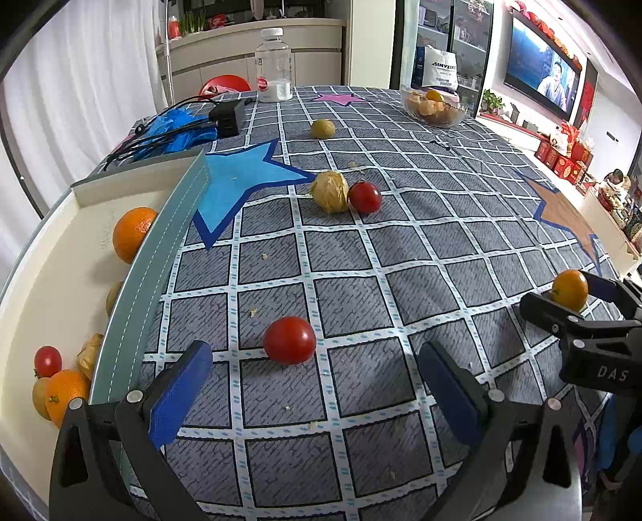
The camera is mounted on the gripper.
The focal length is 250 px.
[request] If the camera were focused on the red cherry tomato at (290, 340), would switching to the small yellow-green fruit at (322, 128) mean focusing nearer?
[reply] No
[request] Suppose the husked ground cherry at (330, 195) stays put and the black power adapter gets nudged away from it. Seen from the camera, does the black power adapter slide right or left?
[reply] Left
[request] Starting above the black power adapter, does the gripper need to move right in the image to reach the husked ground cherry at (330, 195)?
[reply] Yes
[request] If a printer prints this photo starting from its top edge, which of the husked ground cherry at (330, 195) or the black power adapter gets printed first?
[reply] The black power adapter
